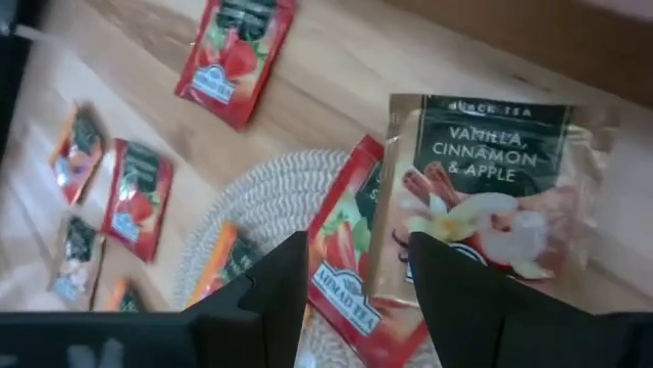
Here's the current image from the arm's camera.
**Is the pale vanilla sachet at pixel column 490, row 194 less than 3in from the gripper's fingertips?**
yes

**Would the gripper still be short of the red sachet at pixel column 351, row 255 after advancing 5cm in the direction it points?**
no

